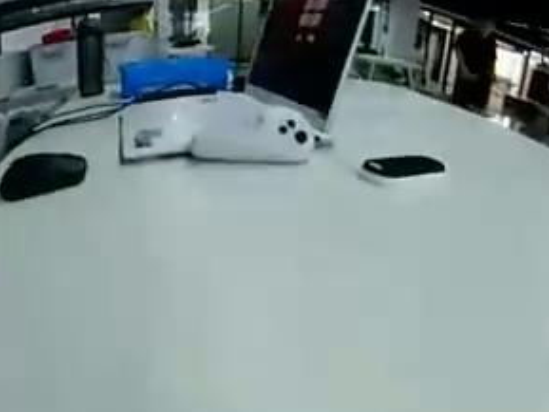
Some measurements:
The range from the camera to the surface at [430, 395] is 16 centimeters.
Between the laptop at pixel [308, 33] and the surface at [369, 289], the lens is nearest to the surface at [369, 289].
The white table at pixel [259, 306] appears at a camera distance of 21 centimeters.
